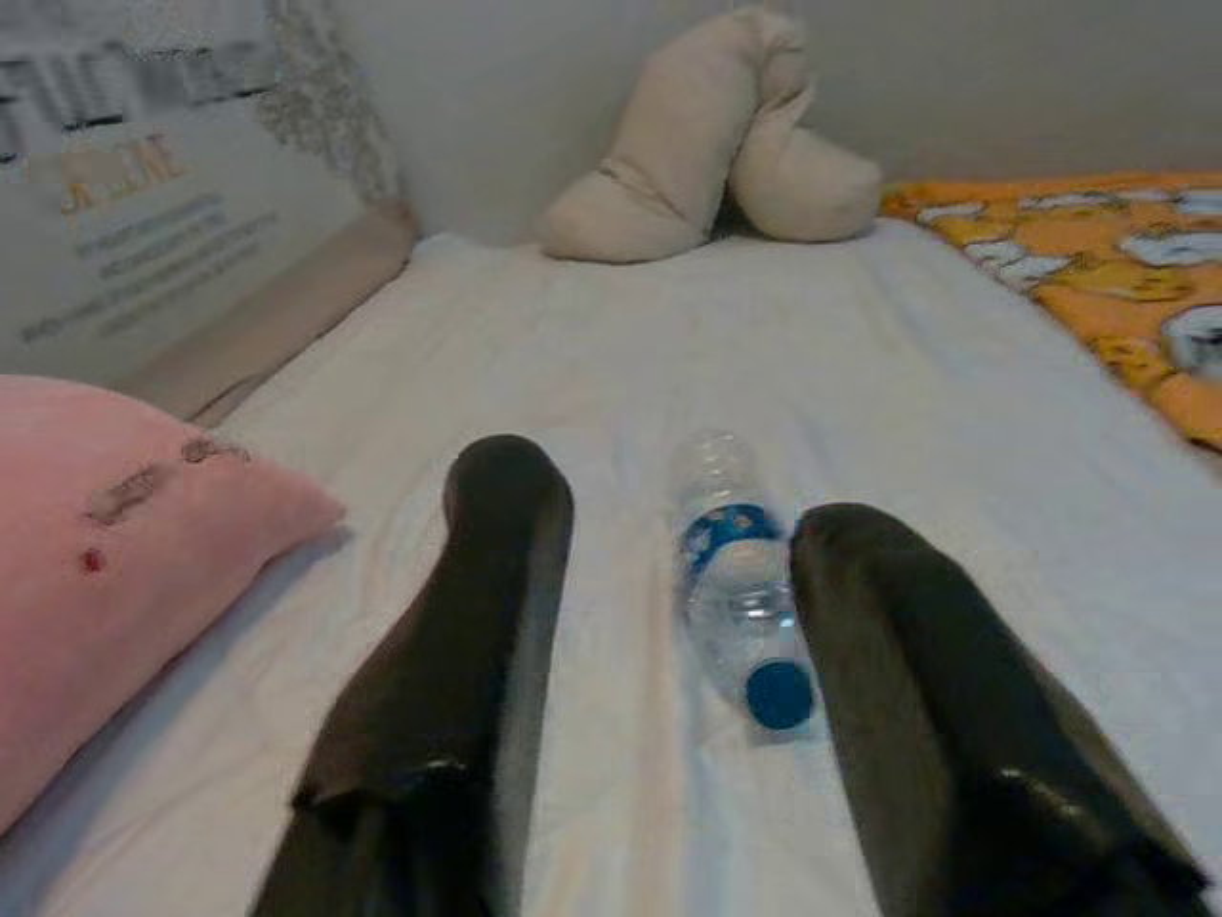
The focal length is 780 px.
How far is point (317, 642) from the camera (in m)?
0.424
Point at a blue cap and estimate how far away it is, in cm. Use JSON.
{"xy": [778, 686], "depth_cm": 33.3}
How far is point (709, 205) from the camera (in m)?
1.078
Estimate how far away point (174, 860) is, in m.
0.316
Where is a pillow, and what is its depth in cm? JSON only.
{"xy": [138, 520], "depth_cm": 36.2}
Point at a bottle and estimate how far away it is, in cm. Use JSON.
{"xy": [736, 597], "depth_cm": 37.2}
